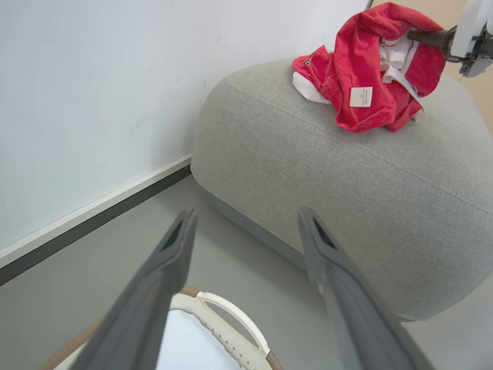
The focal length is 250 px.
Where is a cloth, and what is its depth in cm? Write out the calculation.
Location: (377, 59)
Edges: (344, 24), (412, 116)
Apparent span = sqrt((412 - 344)^2 + (116 - 24)^2) = 114 px
Real span: about 17.6 cm
Distance from the camera = focal length * real span / apparent span = 250 * 17.6 / 114 = 38.6 cm
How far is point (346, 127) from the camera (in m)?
0.37
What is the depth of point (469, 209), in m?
0.33
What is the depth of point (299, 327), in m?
0.49
